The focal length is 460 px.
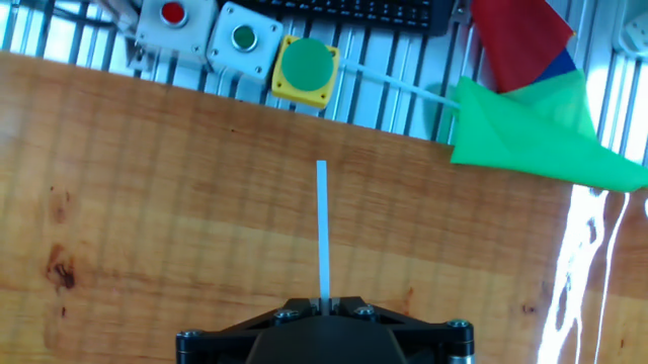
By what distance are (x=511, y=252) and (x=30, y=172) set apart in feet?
2.119

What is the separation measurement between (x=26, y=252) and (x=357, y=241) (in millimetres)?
422

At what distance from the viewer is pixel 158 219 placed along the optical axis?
59.3cm

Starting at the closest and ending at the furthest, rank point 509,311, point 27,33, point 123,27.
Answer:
point 123,27 < point 27,33 < point 509,311

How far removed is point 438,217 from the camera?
2.086 ft

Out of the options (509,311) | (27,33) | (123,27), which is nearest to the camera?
(123,27)

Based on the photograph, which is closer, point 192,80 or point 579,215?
point 192,80

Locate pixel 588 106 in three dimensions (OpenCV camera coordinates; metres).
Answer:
(0.372, -0.117, 0.655)

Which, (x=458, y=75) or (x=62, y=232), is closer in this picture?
(x=62, y=232)

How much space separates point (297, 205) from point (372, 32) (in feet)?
0.841

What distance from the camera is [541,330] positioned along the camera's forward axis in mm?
656

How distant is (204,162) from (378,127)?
9.36 inches

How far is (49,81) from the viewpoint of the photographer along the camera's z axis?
1.891 ft

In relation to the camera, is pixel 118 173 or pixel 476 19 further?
pixel 476 19

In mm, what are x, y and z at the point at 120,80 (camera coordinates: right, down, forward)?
(-264, -138, 586)

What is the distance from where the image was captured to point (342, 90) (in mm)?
620

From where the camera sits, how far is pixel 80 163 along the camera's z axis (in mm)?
581

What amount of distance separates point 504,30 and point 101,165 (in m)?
0.561

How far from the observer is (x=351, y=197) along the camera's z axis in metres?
0.622

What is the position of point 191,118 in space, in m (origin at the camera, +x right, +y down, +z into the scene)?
(-0.178, -0.091, 0.597)

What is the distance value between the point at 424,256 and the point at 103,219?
42.6 cm

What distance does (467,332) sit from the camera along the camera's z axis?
0.130 m

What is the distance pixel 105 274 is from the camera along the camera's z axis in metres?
0.586
